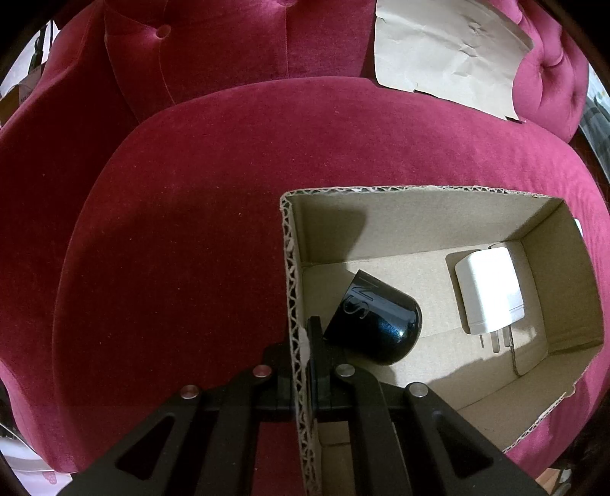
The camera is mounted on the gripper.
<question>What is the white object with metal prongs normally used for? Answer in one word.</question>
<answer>Charging</answer>
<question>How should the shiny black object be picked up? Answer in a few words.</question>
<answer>Gently, by its sides</answer>
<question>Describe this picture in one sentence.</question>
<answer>A gripper reaches over the side of an open cardboard box holding a shiny black rounded object and a white plug charger, all on a deep pink velvet seat.</answer>
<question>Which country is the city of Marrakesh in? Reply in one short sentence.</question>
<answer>Marrakesh is in Morocco.</answer>
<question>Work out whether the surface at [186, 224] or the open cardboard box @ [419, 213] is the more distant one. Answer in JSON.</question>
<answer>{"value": "surface at [186, 224]"}</answer>
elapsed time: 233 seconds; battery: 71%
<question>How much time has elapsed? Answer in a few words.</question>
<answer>233 seconds</answer>
